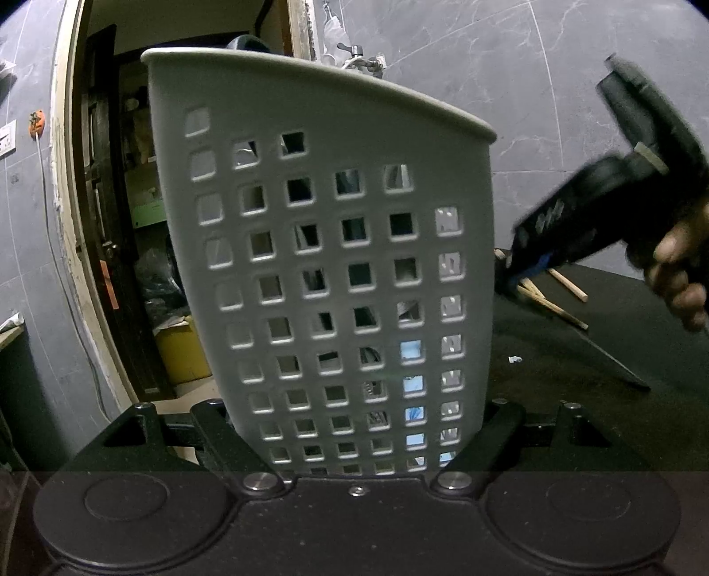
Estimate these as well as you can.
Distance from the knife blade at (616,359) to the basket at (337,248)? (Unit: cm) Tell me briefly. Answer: The distance is about 24.7 cm.
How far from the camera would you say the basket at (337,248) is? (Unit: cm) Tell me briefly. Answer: It's roughly 7.2 cm from the lens.
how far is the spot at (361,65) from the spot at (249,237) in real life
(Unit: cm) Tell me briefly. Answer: I'd say 83.7 cm.
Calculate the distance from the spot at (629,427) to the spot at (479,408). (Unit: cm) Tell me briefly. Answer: 13.7 cm
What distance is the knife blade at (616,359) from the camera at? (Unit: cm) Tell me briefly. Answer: Roughly 19.8 cm from the viewpoint.
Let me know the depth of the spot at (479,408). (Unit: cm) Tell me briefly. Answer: 8.9 cm.
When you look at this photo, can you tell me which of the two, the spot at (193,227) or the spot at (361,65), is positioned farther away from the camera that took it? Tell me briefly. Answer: The spot at (361,65).
